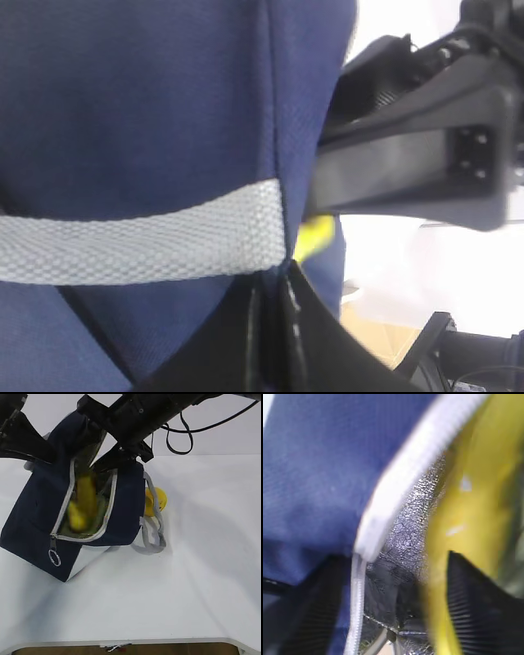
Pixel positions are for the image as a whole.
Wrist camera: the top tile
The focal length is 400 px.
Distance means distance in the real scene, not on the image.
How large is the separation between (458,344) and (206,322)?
2.080 feet

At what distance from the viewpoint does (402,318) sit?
4.419 feet

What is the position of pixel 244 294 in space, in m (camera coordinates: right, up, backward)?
(-0.004, -0.026, -0.093)

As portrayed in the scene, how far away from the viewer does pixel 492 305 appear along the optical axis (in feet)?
3.371

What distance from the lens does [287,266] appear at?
0.106 meters

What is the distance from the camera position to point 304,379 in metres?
0.063

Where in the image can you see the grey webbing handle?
(140, 240)

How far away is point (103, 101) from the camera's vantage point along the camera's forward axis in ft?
0.408

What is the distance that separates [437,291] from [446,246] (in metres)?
0.177

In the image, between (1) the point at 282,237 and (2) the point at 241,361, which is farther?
(1) the point at 282,237

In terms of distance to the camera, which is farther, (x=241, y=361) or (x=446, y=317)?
(x=446, y=317)

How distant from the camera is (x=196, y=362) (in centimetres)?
6.8

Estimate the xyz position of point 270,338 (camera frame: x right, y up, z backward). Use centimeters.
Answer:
(0.2, -3.8, -9.9)

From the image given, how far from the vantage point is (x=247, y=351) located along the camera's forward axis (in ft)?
0.236

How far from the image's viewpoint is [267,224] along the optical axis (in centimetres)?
10.2

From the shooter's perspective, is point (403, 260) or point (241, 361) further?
point (403, 260)

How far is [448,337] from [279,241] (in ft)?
2.033
